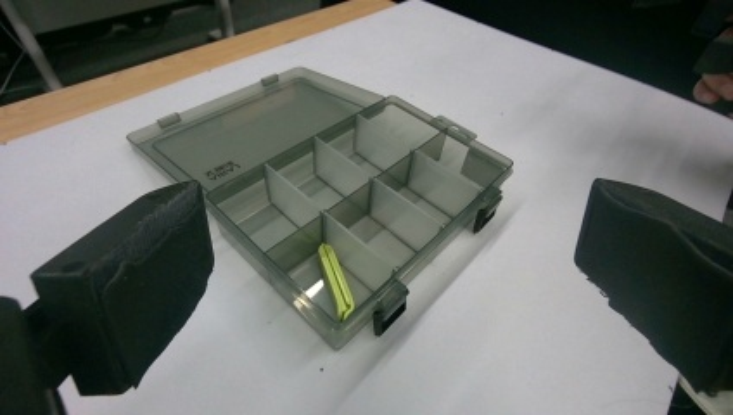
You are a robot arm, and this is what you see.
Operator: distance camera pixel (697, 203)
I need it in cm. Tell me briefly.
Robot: I'd say 34.3 cm.
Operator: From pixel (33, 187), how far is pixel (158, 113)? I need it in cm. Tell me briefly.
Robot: Looks like 12.2 cm.
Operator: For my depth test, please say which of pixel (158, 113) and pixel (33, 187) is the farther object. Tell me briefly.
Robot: My answer is pixel (158, 113).
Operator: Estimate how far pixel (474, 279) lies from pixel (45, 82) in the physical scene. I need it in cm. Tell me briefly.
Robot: I get 179.1 cm.
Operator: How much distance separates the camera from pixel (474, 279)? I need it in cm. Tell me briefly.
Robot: Roughly 26.7 cm from the viewpoint.
